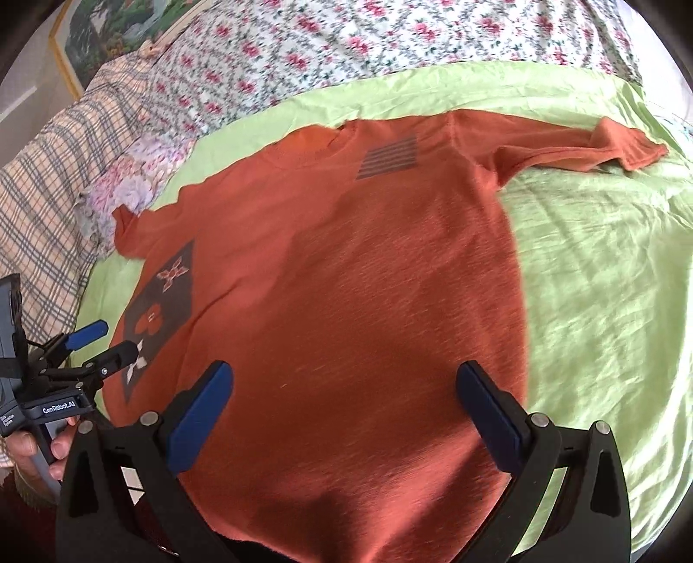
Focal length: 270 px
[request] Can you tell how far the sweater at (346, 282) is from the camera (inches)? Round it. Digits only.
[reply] 8
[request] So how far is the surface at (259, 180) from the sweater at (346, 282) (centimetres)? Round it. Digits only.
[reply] 26
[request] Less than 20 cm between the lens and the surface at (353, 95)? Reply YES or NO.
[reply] NO
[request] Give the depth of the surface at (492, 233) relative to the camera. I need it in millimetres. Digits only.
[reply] 156
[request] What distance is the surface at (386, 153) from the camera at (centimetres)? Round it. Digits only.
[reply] 29
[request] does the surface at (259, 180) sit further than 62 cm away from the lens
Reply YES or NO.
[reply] NO
